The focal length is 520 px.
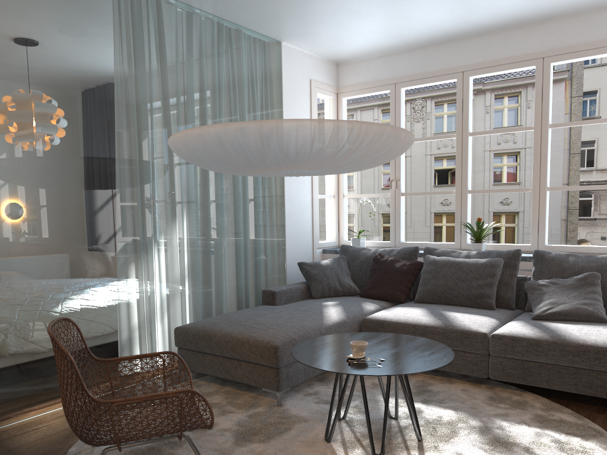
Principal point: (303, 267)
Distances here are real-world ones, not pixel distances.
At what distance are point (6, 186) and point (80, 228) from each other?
507mm

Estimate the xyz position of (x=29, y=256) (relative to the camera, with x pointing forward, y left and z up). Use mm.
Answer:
(3104, 1624, 63)

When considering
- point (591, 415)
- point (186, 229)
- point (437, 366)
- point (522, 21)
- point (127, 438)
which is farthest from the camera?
point (522, 21)

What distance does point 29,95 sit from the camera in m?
3.06

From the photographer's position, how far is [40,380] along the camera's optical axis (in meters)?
3.20

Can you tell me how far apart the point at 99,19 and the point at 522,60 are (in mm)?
3416

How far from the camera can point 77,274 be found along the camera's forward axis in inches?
132

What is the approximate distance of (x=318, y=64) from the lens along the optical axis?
536cm

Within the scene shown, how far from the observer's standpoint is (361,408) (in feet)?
10.5

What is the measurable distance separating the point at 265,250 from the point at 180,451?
96.6 inches

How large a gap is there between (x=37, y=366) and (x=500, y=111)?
61224 mm

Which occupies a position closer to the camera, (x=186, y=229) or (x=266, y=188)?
(x=186, y=229)

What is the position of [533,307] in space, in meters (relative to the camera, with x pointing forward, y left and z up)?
(3.77, -1.65, -0.29)

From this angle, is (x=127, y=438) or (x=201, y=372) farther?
(x=201, y=372)

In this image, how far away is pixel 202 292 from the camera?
4.23m

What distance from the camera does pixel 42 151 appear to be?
3.14 meters

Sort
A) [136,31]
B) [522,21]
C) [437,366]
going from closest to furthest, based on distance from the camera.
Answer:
[437,366], [136,31], [522,21]

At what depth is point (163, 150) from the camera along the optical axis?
385 centimetres

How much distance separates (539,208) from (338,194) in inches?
81.8

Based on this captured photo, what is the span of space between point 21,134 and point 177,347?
6.05 feet

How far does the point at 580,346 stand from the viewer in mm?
3099

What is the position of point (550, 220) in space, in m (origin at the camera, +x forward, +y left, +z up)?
(54.44, -25.64, 4.86)

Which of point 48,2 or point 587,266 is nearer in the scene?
point 48,2
